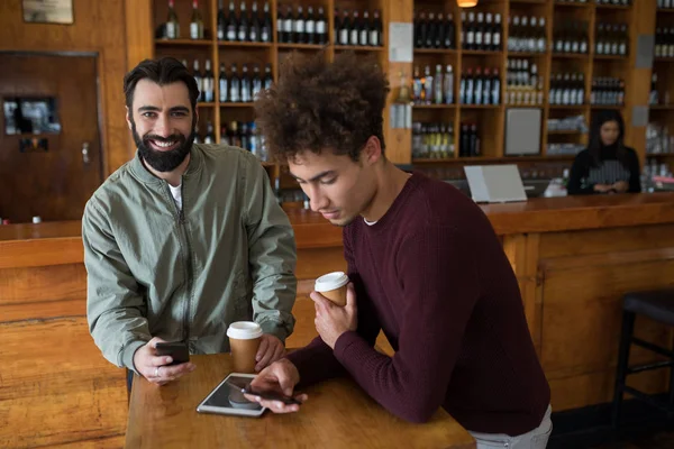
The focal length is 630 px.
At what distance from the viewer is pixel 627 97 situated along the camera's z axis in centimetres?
652

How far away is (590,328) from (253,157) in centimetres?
196

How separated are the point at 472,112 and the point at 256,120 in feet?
17.8

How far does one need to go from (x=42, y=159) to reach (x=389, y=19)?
3088mm

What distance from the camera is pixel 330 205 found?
118 centimetres

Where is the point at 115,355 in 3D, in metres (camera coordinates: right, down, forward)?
(-0.54, 0.32, 1.53)

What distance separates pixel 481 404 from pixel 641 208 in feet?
6.83

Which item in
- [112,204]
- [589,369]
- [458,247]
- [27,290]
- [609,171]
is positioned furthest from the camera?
[609,171]

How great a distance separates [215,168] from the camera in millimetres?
1805

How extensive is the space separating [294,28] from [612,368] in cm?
364

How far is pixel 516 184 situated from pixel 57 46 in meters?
3.68

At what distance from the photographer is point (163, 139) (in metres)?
1.67

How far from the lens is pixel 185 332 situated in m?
1.73

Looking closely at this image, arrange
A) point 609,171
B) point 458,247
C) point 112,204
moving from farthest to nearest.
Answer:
point 609,171, point 112,204, point 458,247

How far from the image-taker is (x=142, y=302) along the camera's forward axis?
169cm

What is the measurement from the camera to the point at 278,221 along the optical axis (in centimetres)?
186

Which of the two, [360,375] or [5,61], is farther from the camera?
[5,61]

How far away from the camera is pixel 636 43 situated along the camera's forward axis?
6.41 meters

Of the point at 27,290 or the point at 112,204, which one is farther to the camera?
the point at 27,290

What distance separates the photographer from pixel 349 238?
1.40m

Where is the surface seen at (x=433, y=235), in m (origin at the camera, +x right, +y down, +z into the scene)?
(0.17, 0.02, 1.11)

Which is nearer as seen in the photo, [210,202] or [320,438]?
[320,438]

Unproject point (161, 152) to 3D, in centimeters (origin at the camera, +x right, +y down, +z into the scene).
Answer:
(-47, -19, 167)
